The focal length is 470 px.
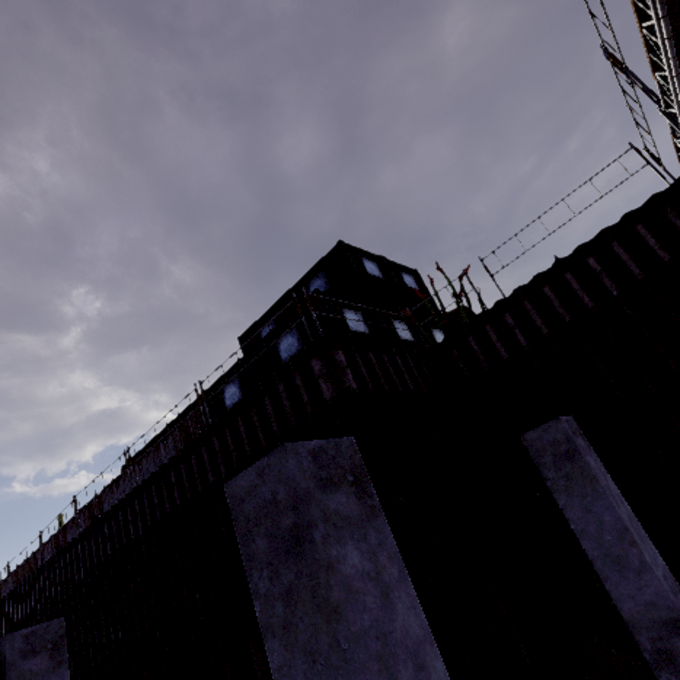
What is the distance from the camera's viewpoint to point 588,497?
6.05 metres

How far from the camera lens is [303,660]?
2326 mm

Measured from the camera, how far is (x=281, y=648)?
7.97ft

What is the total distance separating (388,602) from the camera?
246cm

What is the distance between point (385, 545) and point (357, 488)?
34 centimetres

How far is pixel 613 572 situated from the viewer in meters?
5.82

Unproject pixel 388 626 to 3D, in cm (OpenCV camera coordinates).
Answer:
(23, 143, 237)

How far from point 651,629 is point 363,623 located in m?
5.13

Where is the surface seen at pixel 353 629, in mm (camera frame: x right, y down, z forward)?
(56, 1349, 2215)

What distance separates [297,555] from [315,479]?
382mm

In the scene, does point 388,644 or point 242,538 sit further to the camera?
point 242,538

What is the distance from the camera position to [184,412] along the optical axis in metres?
16.1

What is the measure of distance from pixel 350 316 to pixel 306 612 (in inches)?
432

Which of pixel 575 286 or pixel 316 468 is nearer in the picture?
pixel 316 468

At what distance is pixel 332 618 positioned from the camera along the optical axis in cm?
224

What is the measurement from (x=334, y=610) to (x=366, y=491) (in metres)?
0.71

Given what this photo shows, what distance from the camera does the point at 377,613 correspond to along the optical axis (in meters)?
2.37

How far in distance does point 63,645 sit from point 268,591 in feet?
15.1

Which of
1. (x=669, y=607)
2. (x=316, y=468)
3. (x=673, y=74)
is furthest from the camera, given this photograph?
(x=669, y=607)

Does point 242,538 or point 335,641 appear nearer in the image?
point 335,641

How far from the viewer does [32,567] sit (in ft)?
77.7

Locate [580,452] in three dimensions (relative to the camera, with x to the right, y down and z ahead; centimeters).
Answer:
(308, 144, 615)

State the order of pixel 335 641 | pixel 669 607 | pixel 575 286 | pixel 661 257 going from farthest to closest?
1. pixel 575 286
2. pixel 661 257
3. pixel 669 607
4. pixel 335 641
